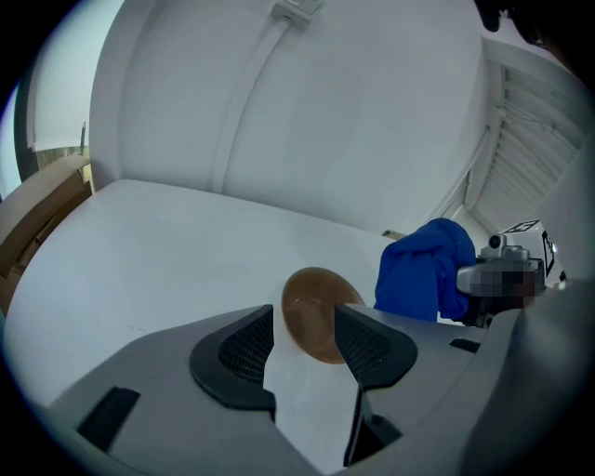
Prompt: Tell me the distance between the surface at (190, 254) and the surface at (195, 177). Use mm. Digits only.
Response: 238

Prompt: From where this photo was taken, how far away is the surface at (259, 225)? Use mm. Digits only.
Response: 313

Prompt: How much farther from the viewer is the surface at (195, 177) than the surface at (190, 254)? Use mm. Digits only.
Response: 115

